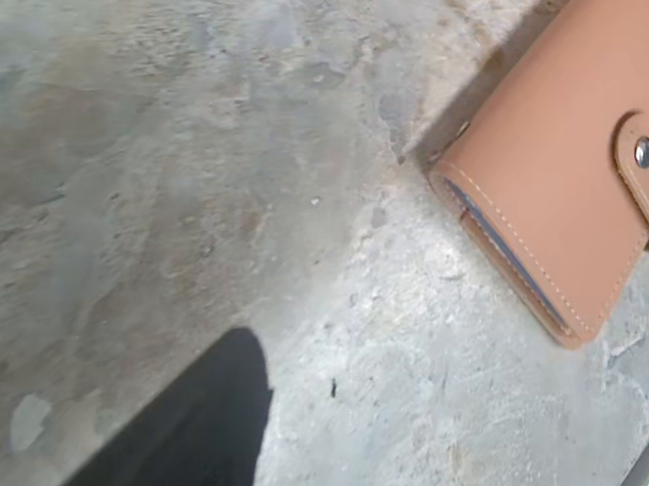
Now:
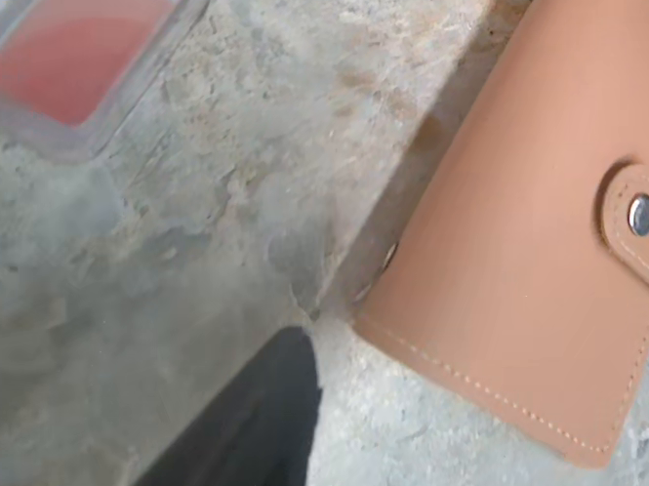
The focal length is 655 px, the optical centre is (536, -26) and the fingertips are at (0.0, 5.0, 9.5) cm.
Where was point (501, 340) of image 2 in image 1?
[534, 209]
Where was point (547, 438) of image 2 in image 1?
[548, 316]
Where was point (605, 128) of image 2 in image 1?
[627, 85]
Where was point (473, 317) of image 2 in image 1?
[519, 188]
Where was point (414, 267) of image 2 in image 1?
[483, 136]
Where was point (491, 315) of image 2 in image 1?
[530, 188]
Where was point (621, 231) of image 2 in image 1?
[628, 159]
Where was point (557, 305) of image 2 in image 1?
[576, 202]
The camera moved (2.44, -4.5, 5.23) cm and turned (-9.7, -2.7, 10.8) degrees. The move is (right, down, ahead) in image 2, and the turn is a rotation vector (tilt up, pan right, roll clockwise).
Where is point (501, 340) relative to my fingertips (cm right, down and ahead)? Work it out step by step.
Match in image 1: (534, 209)
Lens distortion: small
Corrected for the turn = (534, 209) rotated by (9.7, 2.7, -10.8) degrees = (596, 85)
Disparity in y = 85 - 340 = -255 px
Pixels from centre = 85 - (-26) = 111 px
Depth = (focal length · move down - pixels from centre · move ahead) / disparity = (655 · (-4.5) - 111 · 5.23) / (-255) = (-2947.5 - 580.53) / (-255) = -3528.03 / (-255) = 13.8 cm
Right of the camera ≈ -0.7 cm
Down from the camera ≈ 7.2 cm
Offset = (right, down, depth) - fingertips = (-0.7, 7.2, 13.8) - (0.0, 5.0, 9.5) = (-0.7, 2.2, 4.3) cm
Between the fingers? no
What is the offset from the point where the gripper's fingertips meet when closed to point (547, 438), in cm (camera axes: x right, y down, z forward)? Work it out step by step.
Match in image 1: (548, 316)
Lens distortion: small
Corrected for the turn = (548, 316) rotated by (9.7, 2.7, -10.8) degrees = (627, 176)
Disparity in y = 176 - 438 = -262 px
Pixels from centre = 176 - (-26) = 202 px
Depth = (focal length · move down - pixels from centre · move ahead) / disparity = (655 · (-4.5) - 202 · 5.23) / (-262) = (-2947.5 - 1056.46) / (-262) = -4003.96 / (-262) = 15.3 cm
Right of the camera ≈ 0.3 cm
Down from the camera ≈ 10.1 cm
Offset = (right, down, depth) - fingertips = (0.3, 10.1, 15.3) - (0.0, 5.0, 9.5) = (0.3, 5.1, 5.8) cm
Between the fingers? no
